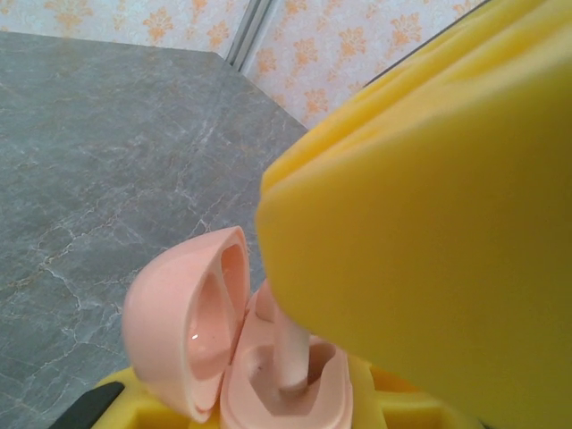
Q: Compare the depth of point (127, 89) and point (32, 138); which is closer to the camera?
A: Point (32, 138).
Q: Give me the range from the camera to point (249, 186).
A: About 43.3 centimetres.
Q: For this image, determine the depth of point (273, 357).
A: About 6.0 centimetres.
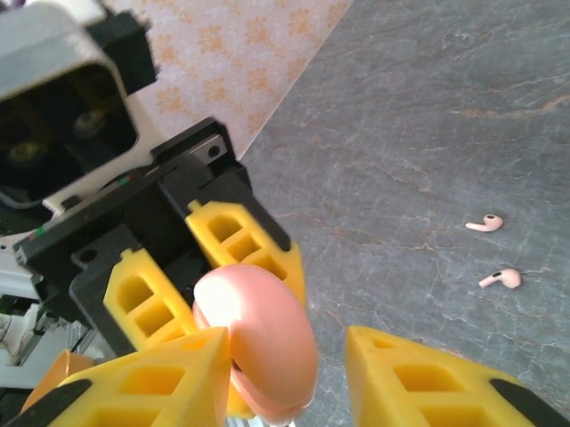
Q: Compare the depth of point (147, 363) and point (448, 148); which is closer to the camera?
A: Point (147, 363).
Q: Give me the range from the camera to point (55, 344).
A: About 122.3 centimetres.
Q: For this image, determine the depth of point (202, 245).
A: About 12.6 centimetres.
